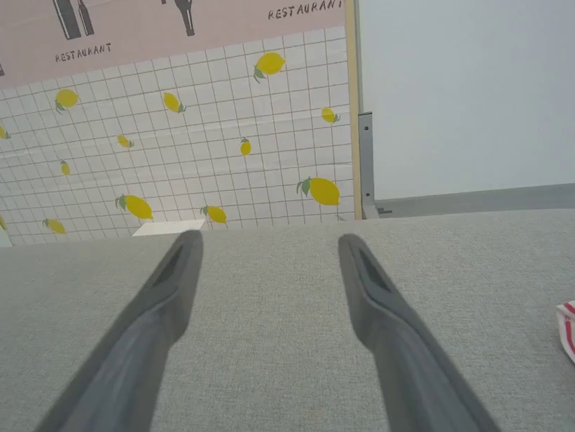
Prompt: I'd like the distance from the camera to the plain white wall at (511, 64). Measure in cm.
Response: About 98.2 cm.

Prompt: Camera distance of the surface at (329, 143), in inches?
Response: About 36.8 in.

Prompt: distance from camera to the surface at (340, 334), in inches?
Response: About 11.7 in.

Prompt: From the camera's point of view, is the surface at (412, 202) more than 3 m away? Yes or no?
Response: No.

